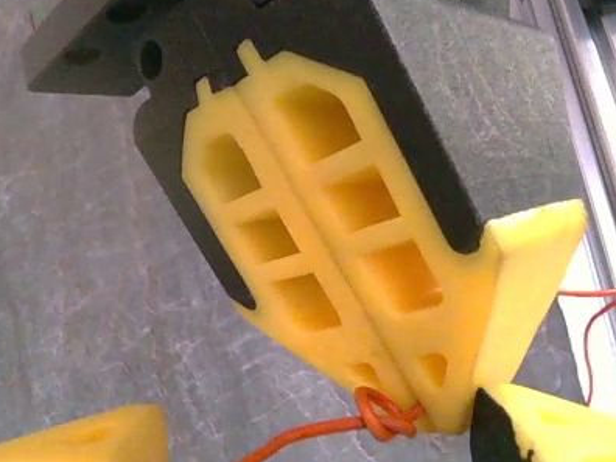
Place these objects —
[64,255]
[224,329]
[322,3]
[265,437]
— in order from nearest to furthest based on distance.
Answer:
[322,3] < [265,437] < [224,329] < [64,255]

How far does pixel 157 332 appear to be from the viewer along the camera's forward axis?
0.344 metres

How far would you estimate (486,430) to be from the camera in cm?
8.6

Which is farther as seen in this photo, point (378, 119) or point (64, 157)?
point (64, 157)

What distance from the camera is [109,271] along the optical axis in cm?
36.7

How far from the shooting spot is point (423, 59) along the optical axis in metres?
0.073

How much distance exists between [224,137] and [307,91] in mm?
18

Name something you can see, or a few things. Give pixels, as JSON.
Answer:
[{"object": "orange cable", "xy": [266, 451]}]

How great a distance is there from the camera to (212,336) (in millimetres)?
335

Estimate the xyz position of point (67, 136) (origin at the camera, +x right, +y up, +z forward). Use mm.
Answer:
(-164, 65, 413)

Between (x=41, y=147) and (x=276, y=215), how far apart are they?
0.369 meters

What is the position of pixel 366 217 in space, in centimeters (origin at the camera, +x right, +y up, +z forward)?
(0.8, 0.2, 8.6)

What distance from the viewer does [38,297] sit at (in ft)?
1.220

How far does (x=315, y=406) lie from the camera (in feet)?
1.013

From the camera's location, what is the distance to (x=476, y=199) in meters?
0.074

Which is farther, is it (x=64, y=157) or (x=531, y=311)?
(x=64, y=157)

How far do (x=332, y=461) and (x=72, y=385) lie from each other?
0.500 feet
